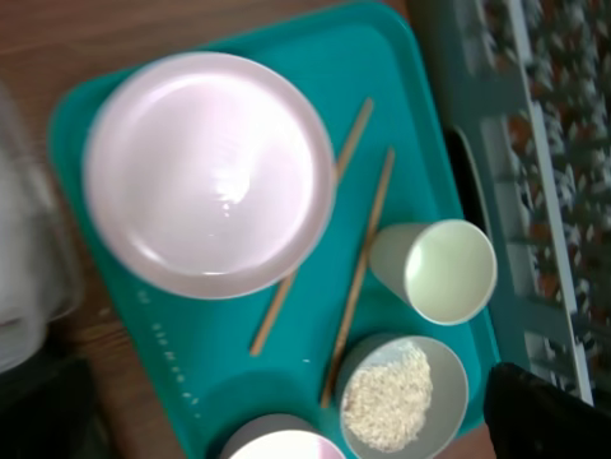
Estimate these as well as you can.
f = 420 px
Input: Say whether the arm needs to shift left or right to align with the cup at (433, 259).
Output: right
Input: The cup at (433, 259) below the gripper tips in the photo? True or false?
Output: false
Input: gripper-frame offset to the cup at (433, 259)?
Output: right: 0.105 m, down: 0.081 m, forward: 0.195 m
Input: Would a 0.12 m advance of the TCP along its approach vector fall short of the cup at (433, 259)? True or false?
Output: true
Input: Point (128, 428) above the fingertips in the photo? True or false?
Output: false
